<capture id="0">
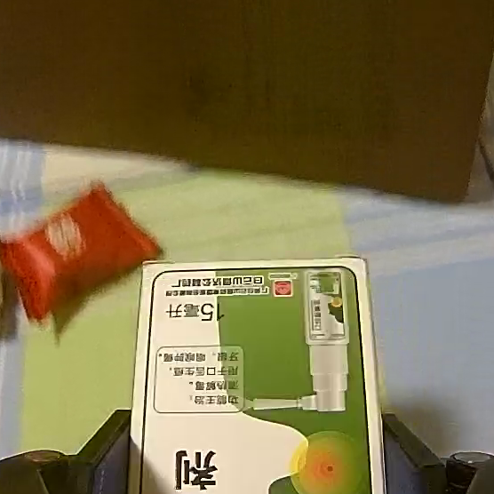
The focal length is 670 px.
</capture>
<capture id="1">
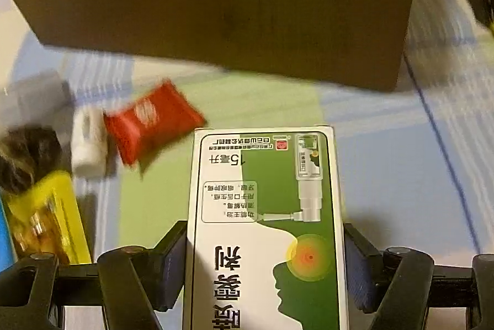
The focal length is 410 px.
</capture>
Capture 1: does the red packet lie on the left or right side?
left
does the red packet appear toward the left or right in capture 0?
left
